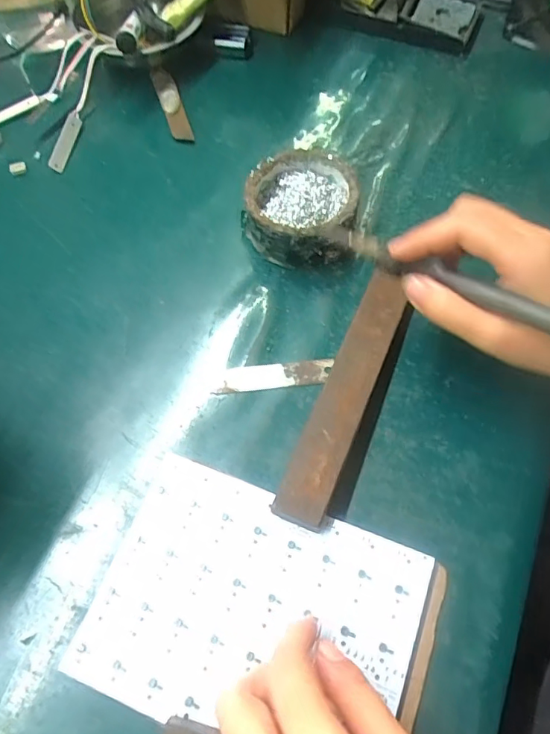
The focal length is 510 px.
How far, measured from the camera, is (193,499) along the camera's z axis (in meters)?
0.307

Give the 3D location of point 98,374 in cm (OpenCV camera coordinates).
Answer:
(-12.3, 0.5, 35.7)

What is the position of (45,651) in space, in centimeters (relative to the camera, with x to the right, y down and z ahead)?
(-12.8, 15.8, 28.4)

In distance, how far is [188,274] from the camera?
15.45 inches

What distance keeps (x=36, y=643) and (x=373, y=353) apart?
26.3cm

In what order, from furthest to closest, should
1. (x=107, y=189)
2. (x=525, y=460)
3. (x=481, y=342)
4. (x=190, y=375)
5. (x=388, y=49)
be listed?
(x=388, y=49) > (x=107, y=189) > (x=190, y=375) > (x=525, y=460) > (x=481, y=342)

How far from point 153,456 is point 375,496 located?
14.4 cm

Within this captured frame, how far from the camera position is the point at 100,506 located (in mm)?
319

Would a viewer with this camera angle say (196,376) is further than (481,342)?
Yes

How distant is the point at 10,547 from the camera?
0.309 meters

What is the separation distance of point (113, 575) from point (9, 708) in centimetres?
8.2

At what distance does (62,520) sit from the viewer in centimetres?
31.5

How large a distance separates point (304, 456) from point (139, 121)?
1.178 feet

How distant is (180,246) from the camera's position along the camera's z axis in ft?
1.331

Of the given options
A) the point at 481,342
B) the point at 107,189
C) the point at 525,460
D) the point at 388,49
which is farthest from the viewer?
the point at 388,49

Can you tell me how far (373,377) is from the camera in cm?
33.2

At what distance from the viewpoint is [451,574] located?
293 mm

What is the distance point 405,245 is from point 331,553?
7.13 inches

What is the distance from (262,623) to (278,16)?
20.80 inches

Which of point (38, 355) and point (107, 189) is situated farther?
point (107, 189)

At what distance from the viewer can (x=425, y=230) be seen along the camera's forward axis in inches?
11.36

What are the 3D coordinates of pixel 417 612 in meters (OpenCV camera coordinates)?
(0.077, 0.132, 0.275)

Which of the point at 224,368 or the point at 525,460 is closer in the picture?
the point at 525,460
